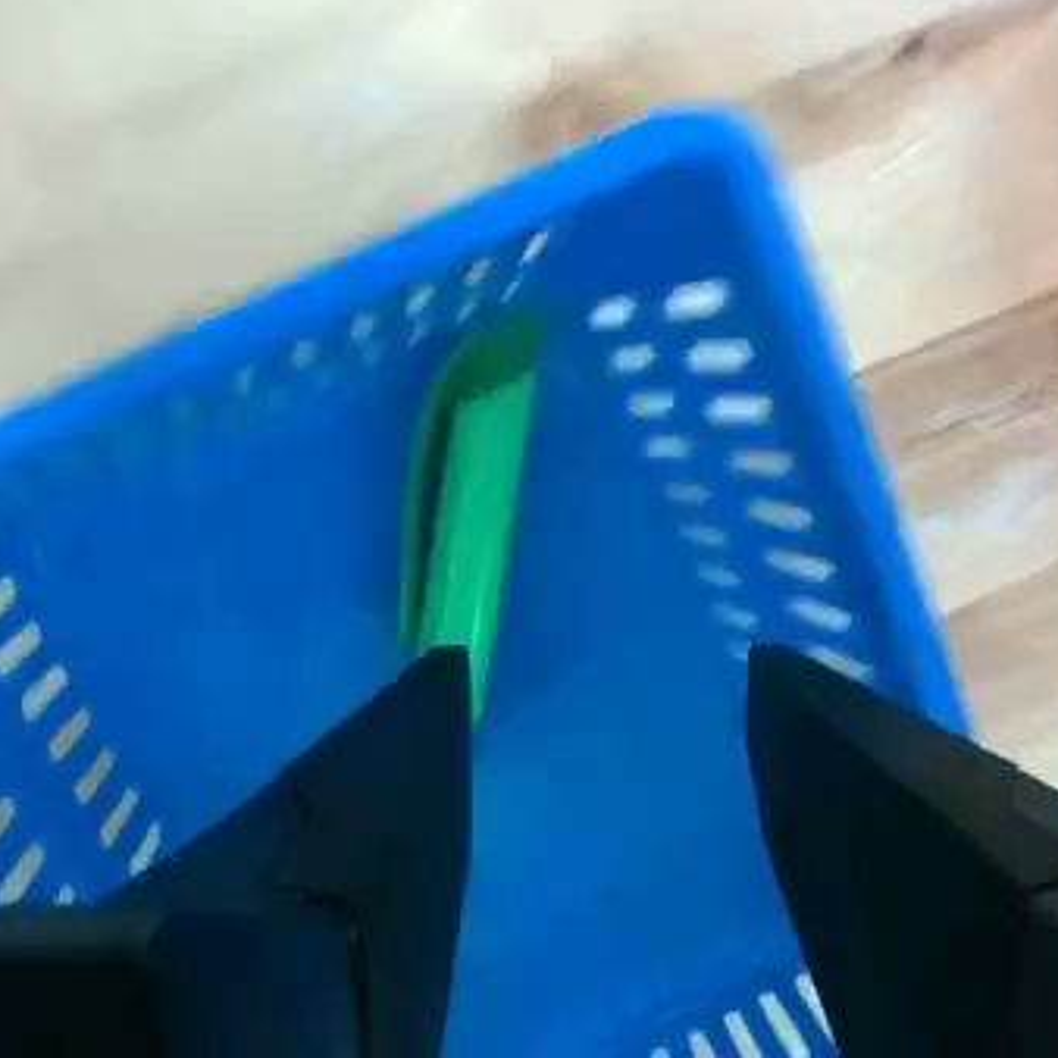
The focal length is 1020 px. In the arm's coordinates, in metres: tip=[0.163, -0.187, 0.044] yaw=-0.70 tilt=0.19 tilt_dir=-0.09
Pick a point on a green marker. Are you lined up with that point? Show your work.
Green marker: at (474, 496)
Where the gripper would land: (512, 534)
Gap right in the picture ≈ -0.008 m
Gap up in the picture ≈ 0.010 m
Picture right, in the arm's axes = (cos(yaw), sin(yaw)) = (cos(-0.70), sin(-0.70)) = (0.765, -0.644)
Picture up, in the arm's axes = (-sin(yaw), cos(yaw)) = (0.644, 0.765)
Move = gap right × picture right + gap up × picture up = -0.008 × (0.765, -0.644) + 0.010 × (0.644, 0.765) = (0.000, 0.013) m
New position = tip + move = (0.163, -0.187) + (0.000, 0.013) = (0.163, -0.174) m
Length of the move = √(0.000² + 0.013²) = 0.013 m
Lined up (within 0.02 m)? 0.013 < 0.02, so yes
